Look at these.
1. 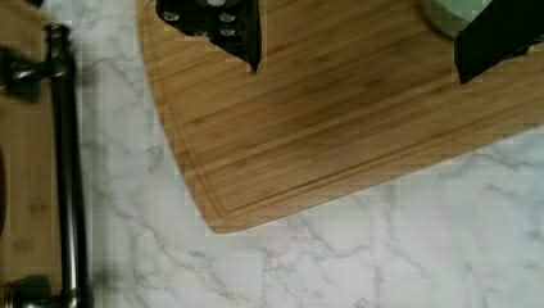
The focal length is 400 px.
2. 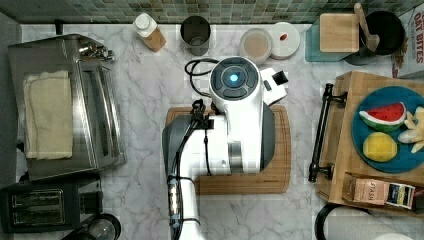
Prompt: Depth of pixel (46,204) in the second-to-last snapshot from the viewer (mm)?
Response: About 398 millimetres.

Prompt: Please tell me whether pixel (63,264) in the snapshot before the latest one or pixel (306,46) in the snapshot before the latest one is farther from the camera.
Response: Probably pixel (306,46) in the snapshot before the latest one.

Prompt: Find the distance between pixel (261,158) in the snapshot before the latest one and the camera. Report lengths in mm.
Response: That's 408 millimetres.

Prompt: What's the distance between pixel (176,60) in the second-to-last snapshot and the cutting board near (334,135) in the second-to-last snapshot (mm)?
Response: ~194 millimetres

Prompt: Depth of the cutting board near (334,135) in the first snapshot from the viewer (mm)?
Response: The depth is 401 millimetres.

